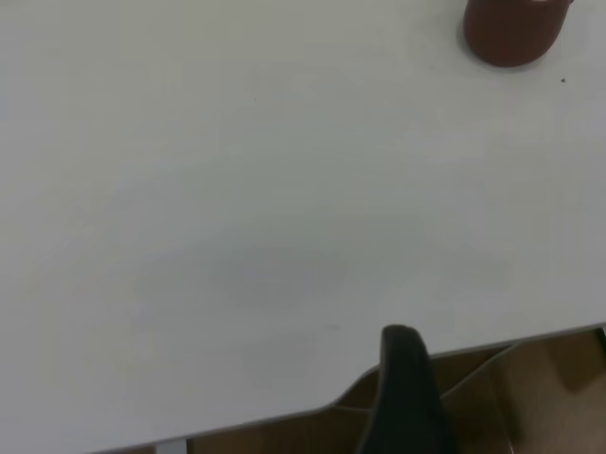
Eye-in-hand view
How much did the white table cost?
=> The photo doesn't show what the table cost, so I can't tell.
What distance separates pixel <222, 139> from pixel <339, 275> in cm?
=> around 17.6 cm
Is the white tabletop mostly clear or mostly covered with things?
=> Mostly clear
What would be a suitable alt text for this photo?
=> A mostly bare white table seen from above, with a dark reddish-brown object near the top right and a black gripper part at the bottom.
